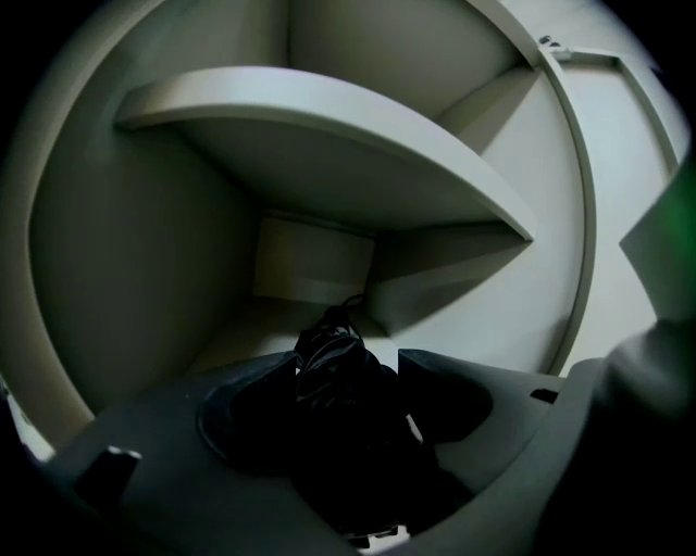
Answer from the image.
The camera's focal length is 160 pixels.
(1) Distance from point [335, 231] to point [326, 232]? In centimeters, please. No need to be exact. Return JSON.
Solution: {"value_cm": 2}
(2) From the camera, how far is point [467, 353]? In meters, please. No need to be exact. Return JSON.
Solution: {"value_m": 0.15}
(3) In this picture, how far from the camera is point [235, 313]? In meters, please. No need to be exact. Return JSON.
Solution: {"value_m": 0.29}
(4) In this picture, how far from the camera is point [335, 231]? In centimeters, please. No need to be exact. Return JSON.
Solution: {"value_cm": 40}
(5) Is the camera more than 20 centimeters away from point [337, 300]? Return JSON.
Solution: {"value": true}
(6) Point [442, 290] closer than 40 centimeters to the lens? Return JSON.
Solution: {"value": true}
